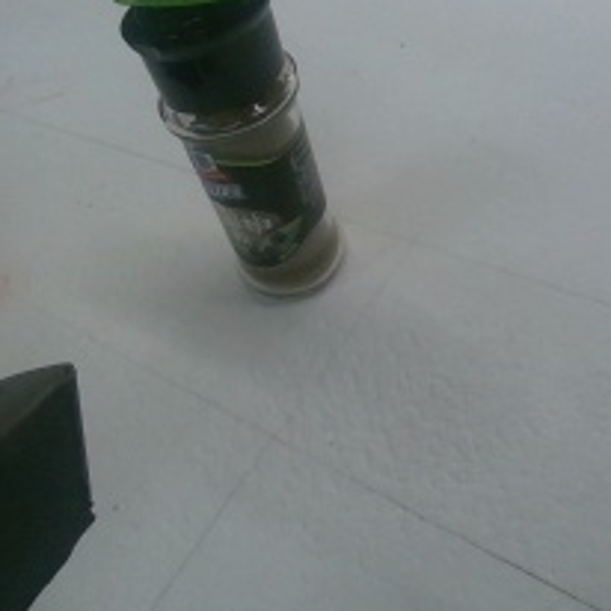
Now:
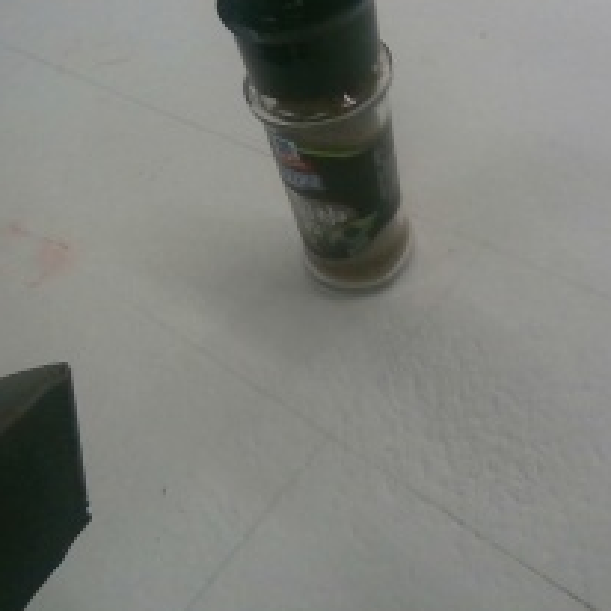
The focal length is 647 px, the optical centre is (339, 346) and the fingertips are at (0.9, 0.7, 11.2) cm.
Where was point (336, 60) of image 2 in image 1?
[241, 72]
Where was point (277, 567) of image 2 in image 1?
[230, 570]
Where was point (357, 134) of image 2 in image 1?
[272, 142]
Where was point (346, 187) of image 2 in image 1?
[267, 194]
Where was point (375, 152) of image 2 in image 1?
[291, 158]
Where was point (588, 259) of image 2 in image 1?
[512, 246]
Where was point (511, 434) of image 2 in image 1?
[448, 418]
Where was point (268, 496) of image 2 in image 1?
[217, 502]
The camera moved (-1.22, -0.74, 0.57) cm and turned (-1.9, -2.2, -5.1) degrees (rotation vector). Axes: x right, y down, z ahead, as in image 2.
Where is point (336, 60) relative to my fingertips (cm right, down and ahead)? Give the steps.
Same point in image 1: (241, 72)
Lens distortion: small
With the camera's turn undone = (241, 72) rotated by (1.9, 2.2, 5.1) degrees = (291, 41)
Parallax in x = 291 - 336 = -45 px
Pixels from centre = 291 - 339 = -48 px
Depth = (focal length · move right - pixels from centre · move ahead) / parallax = (647 · (-1.22) - (-48) · 0.57) / (-45) = (-789.34 - (-27.36)) / (-45) = -761.98 / (-45) = 16.9 cm
Right of the camera = (x - centre x) · depth / focal length = (336 - 339) · 16.9 / 647 = -0.1 cm
Down from the camera = (y - centre y) · depth / focal length = (60 - 346) · 16.9 / 647 = -7.5 cm
From the fingertips = (right, down, depth) - fingertips = (-0.1, -7.5, 16.9) - (0.9, 0.7, 11.2) = (-1.0, -8.2, 5.7) cm
Between the fingers? no
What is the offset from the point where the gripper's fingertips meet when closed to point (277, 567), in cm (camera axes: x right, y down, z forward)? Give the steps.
Same point in image 1: (230, 570)
Lens distortion: small
With the camera's turn undone = (230, 570) rotated by (1.9, 2.2, 5.1) degrees = (238, 536)
Parallax in x = 238 - 277 = -39 px
Pixels from centre = 238 - 339 = -101 px
Depth = (focal length · move right - pixels from centre · move ahead) / parallax = (647 · (-1.22) - (-101) · 0.57) / (-39) = (-789.34 - (-57.57)) / (-39) = -731.77 / (-39) = 18.8 cm
Right of the camera = (x - centre x) · depth / focal length = (277 - 339) · 18.8 / 647 = -1.8 cm
Down from the camera = (y - centre y) · depth / focal length = (567 - 346) · 18.8 / 647 = 6.4 cm
From the fingertips = (right, down, depth) - fingertips = (-1.8, 6.4, 18.8) - (0.9, 0.7, 11.2) = (-2.7, 5.7, 7.6) cm
Between the fingers? no
